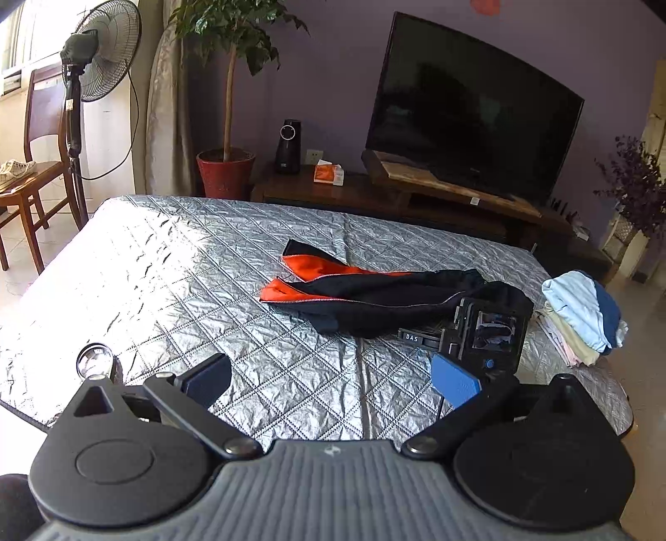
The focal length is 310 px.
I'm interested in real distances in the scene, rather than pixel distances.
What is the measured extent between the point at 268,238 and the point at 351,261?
0.607ft

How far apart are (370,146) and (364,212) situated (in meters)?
0.30

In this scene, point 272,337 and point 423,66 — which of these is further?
point 423,66

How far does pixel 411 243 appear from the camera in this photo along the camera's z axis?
2.421ft

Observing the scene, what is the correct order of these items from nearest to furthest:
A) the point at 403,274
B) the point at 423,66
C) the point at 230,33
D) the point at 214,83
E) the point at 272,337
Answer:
1. the point at 272,337
2. the point at 403,274
3. the point at 230,33
4. the point at 423,66
5. the point at 214,83

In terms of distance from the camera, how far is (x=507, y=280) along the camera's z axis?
69.1 centimetres

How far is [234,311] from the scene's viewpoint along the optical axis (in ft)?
1.54

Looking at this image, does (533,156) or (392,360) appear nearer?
(392,360)

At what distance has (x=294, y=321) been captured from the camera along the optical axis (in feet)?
1.56

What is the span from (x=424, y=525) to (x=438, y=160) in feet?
4.70

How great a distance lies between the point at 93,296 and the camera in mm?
427

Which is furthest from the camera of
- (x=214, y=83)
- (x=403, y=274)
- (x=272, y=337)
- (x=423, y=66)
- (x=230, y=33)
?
(x=214, y=83)

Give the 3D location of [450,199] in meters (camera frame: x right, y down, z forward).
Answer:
(0.506, -0.352, 1.214)

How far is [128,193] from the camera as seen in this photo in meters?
1.13

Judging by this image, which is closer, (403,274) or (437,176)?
(403,274)

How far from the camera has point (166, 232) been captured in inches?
24.18

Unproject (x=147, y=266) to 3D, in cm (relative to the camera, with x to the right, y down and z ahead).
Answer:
(-34.8, -3.1, 51.6)

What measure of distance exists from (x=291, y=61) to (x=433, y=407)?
1478mm

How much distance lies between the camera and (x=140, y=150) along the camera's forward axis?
1.06 metres

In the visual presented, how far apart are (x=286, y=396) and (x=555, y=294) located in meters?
0.54

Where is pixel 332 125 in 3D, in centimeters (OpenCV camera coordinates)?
(0.8, -78.2, 139.7)

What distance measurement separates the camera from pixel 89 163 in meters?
1.01

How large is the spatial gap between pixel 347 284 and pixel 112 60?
1.15 m
